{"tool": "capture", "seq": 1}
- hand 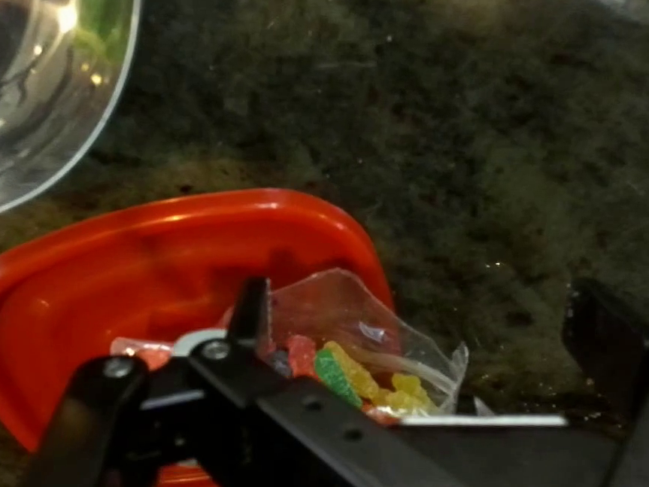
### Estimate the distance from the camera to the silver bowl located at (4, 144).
11.9 centimeters

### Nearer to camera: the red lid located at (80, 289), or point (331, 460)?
point (331, 460)

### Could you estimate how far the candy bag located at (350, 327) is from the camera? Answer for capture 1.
20.1 centimeters

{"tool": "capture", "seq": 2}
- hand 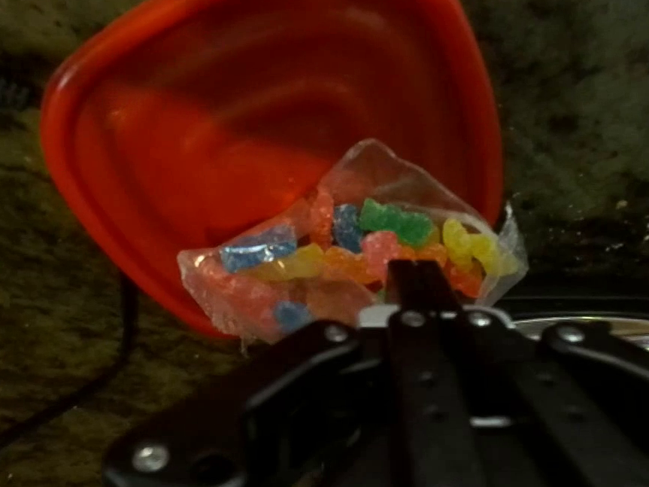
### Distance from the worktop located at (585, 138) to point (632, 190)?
4.2 centimeters

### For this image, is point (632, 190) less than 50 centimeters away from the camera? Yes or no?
yes

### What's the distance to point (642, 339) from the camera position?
24.6 centimeters

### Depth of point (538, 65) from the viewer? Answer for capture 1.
17.3 centimeters

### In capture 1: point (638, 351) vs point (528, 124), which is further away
point (528, 124)

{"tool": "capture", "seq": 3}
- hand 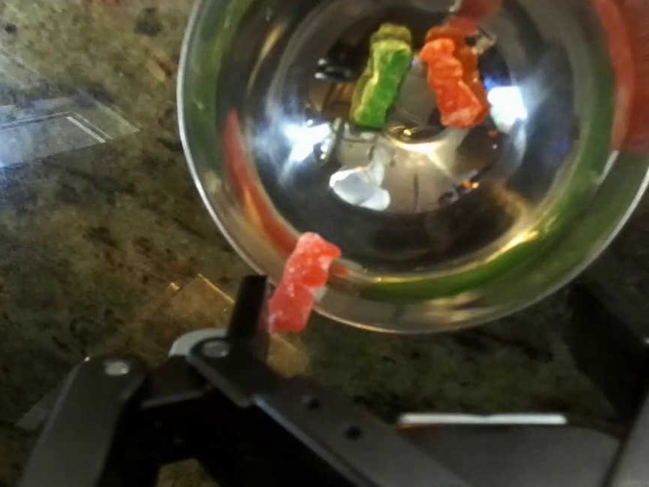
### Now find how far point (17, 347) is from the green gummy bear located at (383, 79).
22.7 centimeters

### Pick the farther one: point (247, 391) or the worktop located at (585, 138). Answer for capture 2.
the worktop located at (585, 138)

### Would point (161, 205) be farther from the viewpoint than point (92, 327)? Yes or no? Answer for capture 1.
no

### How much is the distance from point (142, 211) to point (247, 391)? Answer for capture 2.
13.1 centimeters

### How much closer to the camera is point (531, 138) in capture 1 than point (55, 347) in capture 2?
8.7 centimeters

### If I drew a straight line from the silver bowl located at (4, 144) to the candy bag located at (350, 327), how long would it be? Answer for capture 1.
12.5 centimeters

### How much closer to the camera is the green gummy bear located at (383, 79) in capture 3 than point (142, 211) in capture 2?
2.8 centimeters

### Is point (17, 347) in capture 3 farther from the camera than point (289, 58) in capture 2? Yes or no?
yes

